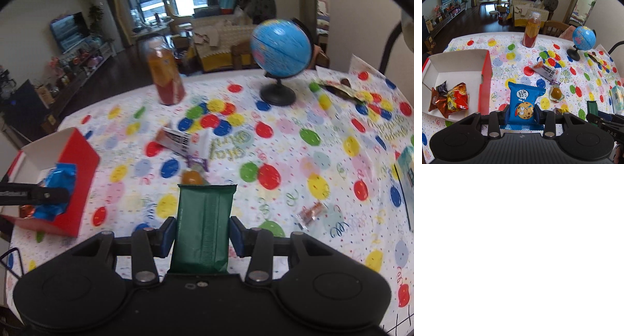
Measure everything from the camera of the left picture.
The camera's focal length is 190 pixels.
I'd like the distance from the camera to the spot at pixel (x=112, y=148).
approximately 43.2 centimetres
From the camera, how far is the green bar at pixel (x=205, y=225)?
approximately 13.9 centimetres
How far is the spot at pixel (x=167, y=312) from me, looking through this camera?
approximately 4.2 centimetres
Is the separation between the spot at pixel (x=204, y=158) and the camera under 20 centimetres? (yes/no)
no
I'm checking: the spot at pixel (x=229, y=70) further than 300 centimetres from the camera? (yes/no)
no
